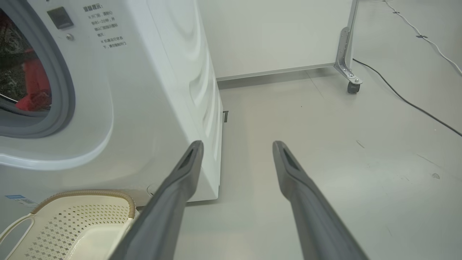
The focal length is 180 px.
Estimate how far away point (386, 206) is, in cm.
40.6
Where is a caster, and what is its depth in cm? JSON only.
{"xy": [353, 87], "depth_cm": 71.8}
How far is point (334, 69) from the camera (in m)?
0.901
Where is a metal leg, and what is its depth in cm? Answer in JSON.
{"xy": [340, 66], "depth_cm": 78.9}
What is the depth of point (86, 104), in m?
0.271
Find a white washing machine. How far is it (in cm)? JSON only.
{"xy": [129, 104], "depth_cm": 25.1}
